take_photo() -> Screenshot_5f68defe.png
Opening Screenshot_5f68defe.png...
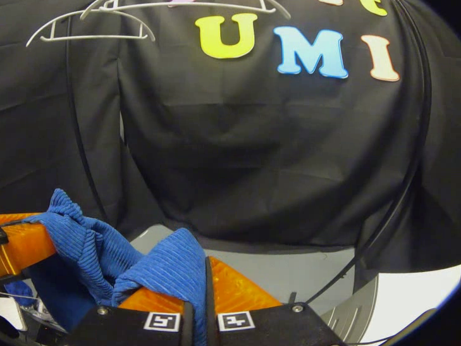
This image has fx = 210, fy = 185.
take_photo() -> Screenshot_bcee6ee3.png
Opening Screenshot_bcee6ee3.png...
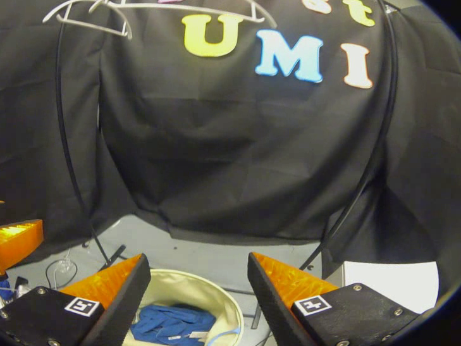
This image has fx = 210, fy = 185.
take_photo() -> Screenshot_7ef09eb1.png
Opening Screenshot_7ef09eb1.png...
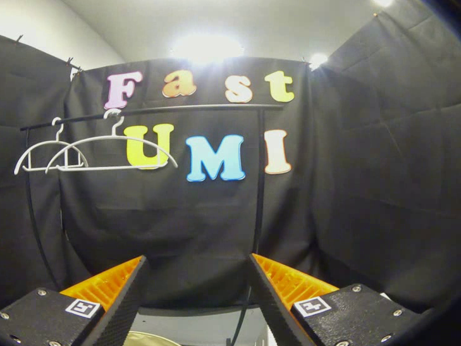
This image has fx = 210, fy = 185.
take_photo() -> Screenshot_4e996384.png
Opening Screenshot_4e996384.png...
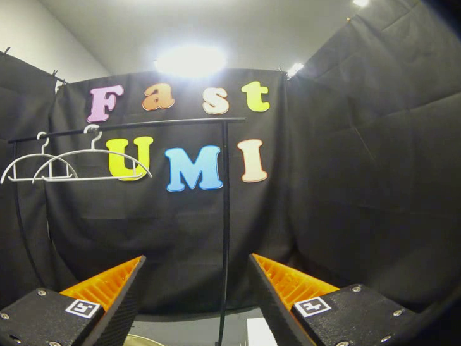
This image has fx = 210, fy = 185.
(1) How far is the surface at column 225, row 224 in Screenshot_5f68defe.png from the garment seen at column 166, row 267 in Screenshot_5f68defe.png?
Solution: That's roughly 1119 millimetres.
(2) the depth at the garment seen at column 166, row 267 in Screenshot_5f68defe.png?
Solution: The camera is 107 millimetres from the garment seen at column 166, row 267 in Screenshot_5f68defe.png.
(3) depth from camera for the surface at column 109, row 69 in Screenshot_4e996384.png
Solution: It's about 2452 millimetres away.
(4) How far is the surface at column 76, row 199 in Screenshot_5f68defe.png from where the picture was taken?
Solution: The surface at column 76, row 199 in Screenshot_5f68defe.png sits about 941 millimetres away.
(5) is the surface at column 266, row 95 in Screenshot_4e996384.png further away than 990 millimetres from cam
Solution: Yep.
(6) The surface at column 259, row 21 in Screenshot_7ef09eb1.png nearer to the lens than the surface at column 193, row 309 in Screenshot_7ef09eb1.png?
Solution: Nope.
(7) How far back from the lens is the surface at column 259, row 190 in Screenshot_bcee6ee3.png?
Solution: I'd estimate 1146 millimetres.
